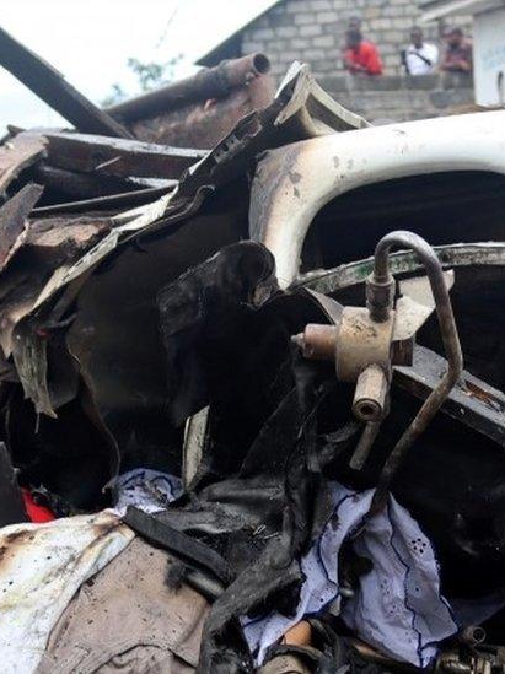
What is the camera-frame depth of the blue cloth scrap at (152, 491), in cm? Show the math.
Edges: (111, 491), (183, 491)
Physical size parallel to the image plane ≈ 20.8 cm
Apparent size = 183 - 111 = 72 px
Focal length ≈ 1190 px
Depth = focal length × physical size / apparent size = 1190 × 20.8 / 72 = 343.8 cm
